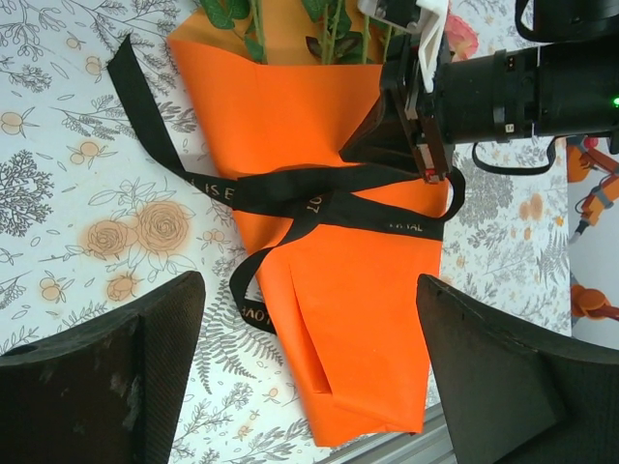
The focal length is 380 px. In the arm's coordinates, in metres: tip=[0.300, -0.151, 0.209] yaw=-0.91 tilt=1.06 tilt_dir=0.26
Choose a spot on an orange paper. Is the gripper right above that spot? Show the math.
Orange paper: pixel (338, 287)
Going straight down, the gripper lands at: (176, 268)
Offset right in the image ≈ 0.139 m
Offset up in the image ≈ -0.020 m
Image right, in the arm's axes = (cos(yaw), sin(yaw)) = (cos(-0.91), sin(-0.91)) = (0.614, -0.790)
Image up, in the arm's axes = (-sin(yaw), cos(yaw)) = (0.790, 0.614)
Move = offset right · image right + offset up · image up = 0.139 · (0.614, -0.790) + (-0.020) · (0.790, 0.614) = (0.070, -0.122) m
New position = tip + move = (0.300, -0.151) + (0.070, -0.122) = (0.370, -0.273) m
Length of the move = √(0.070² + (-0.122)²) = 0.141 m
Lined up (within 0.02 m)? 0.141 ≥ 0.02, so no
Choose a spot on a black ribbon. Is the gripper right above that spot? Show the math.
Black ribbon: pixel (312, 195)
Going straight down, the gripper lands at: (176, 268)
Offset right in the image ≈ 0.104 m
Offset up in the image ≈ 0.064 m
Image right, in the arm's axes = (cos(yaw), sin(yaw)) = (cos(-0.91), sin(-0.91)) = (0.614, -0.790)
Image up, in the arm's axes = (-sin(yaw), cos(yaw)) = (0.790, 0.614)
Move = offset right · image right + offset up · image up = 0.104 · (0.614, -0.790) + 0.064 · (0.790, 0.614) = (0.114, -0.043) m
New position = tip + move = (0.300, -0.151) + (0.114, -0.043) = (0.414, -0.194) m
Length of the move = √(0.114² + (-0.043)²) = 0.122 m
Lined up (within 0.02 m)? 0.122 ≥ 0.02, so no
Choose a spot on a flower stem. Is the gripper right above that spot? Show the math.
Flower stem: pixel (336, 16)
Going straight down, the gripper lands at: (176, 268)
Offset right in the image ≈ 0.139 m
Offset up in the image ≈ 0.247 m
Image right, in the arm's axes = (cos(yaw), sin(yaw)) = (cos(-0.91), sin(-0.91)) = (0.614, -0.790)
Image up, in the arm's axes = (-sin(yaw), cos(yaw)) = (0.790, 0.614)
Move = offset right · image right + offset up · image up = 0.139 · (0.614, -0.790) + 0.247 · (0.790, 0.614) = (0.280, 0.042) m
New position = tip + move = (0.300, -0.151) + (0.280, 0.042) = (0.580, -0.109) m
Length of the move = √(0.280² + 0.042²) = 0.283 m
Lined up (within 0.02 m)? 0.283 ≥ 0.02, so no
